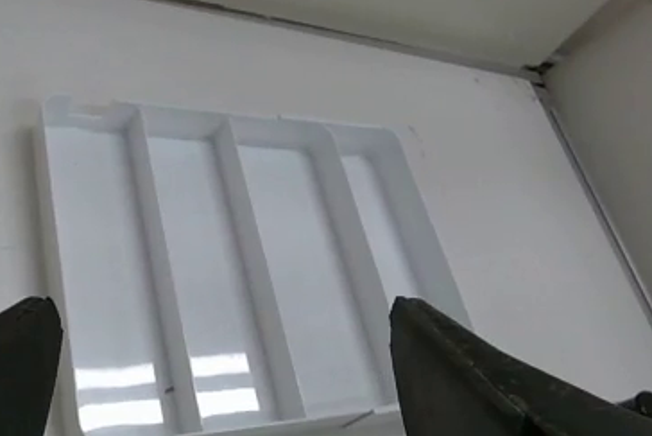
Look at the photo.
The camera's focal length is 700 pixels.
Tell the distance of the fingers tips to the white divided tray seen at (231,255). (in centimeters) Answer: 41.5 centimeters
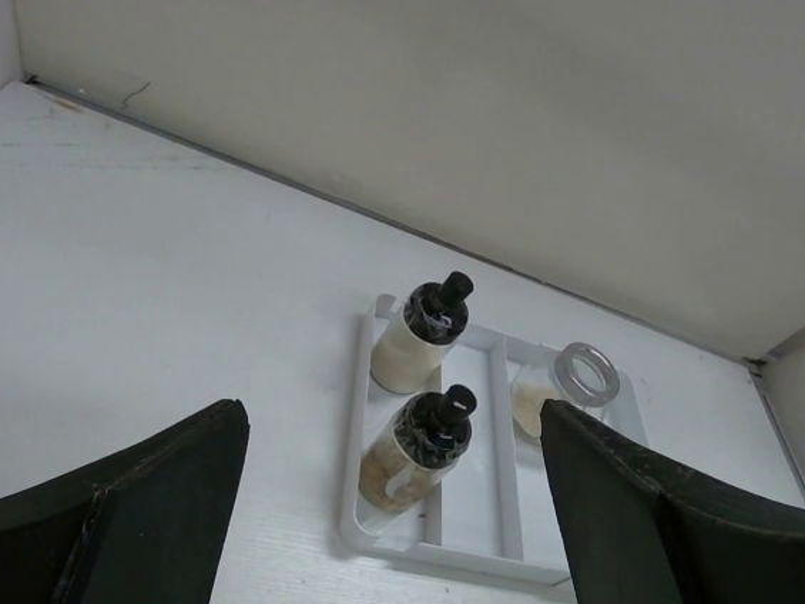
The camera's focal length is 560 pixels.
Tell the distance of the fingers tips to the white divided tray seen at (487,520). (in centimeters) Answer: 41.0 centimeters
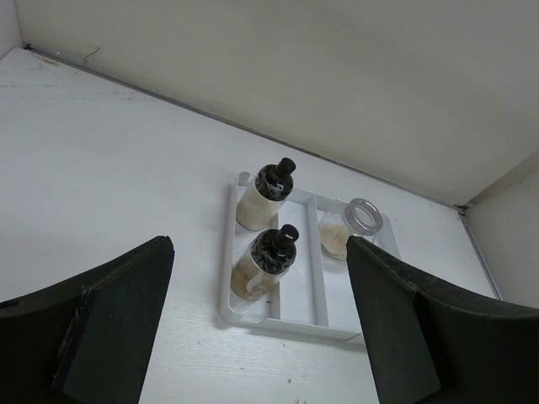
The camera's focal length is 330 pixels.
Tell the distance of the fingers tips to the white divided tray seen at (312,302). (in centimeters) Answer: 41.5 centimeters
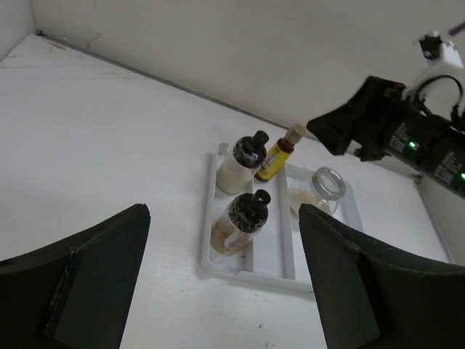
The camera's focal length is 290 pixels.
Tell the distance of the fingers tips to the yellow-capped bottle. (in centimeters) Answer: 41.1 centimeters
